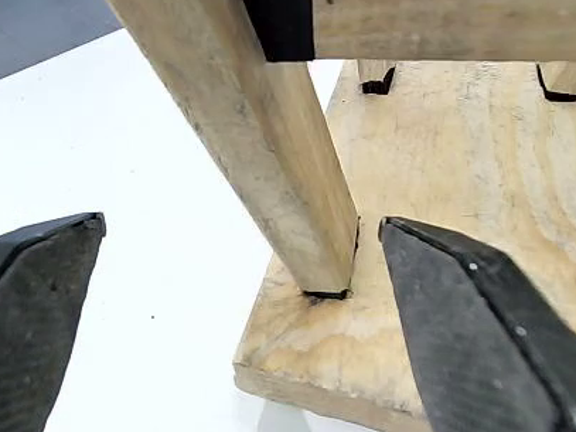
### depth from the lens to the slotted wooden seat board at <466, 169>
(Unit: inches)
About 7.7 in.

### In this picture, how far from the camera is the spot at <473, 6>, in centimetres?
About 7.0 cm from the camera.

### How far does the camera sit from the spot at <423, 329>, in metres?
Roughly 0.082 m from the viewpoint.

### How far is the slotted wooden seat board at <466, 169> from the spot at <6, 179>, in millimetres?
Just about 271 mm.

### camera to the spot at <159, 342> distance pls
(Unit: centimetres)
Close to 16.6 cm.

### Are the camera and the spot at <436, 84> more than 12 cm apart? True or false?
True.

